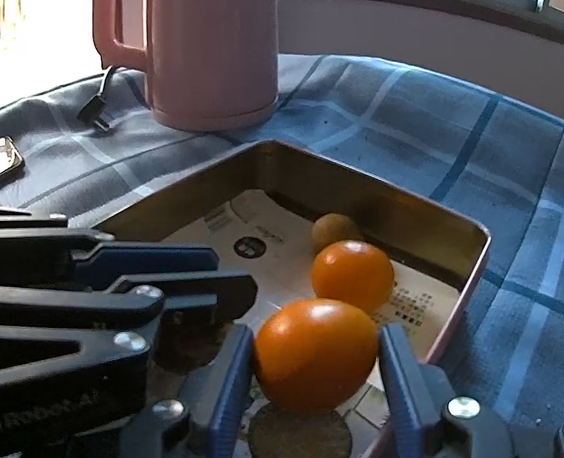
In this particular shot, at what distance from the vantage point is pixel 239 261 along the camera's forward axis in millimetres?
218

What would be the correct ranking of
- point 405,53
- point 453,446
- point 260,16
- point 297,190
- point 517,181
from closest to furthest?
1. point 453,446
2. point 297,190
3. point 517,181
4. point 260,16
5. point 405,53

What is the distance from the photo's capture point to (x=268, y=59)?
0.364 metres

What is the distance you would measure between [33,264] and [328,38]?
45.95 inches

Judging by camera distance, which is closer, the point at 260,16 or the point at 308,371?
the point at 308,371

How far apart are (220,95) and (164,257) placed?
0.251m

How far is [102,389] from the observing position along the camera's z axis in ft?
0.231

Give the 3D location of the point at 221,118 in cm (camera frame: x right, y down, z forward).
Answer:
(-5.8, -10.5, 36.1)

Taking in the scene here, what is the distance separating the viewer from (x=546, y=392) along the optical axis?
5.81 inches

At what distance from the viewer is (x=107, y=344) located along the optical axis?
7.5 centimetres

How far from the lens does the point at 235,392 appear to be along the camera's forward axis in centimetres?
9.1

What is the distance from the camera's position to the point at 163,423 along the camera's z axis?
0.236ft

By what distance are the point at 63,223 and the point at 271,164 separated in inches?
5.63

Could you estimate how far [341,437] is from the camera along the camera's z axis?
11.0 centimetres

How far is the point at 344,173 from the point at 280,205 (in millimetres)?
56

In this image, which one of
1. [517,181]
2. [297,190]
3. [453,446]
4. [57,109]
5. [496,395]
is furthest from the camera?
[57,109]

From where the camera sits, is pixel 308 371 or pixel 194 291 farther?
pixel 194 291

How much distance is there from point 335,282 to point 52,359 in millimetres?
132

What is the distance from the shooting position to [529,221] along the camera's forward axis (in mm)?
256

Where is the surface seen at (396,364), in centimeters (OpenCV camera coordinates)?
(2.9, 3.5, 9.3)

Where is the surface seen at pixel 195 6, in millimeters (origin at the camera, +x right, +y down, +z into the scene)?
(-81, -198, 305)

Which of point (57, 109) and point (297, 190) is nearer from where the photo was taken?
point (297, 190)

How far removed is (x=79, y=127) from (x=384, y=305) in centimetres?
34.4
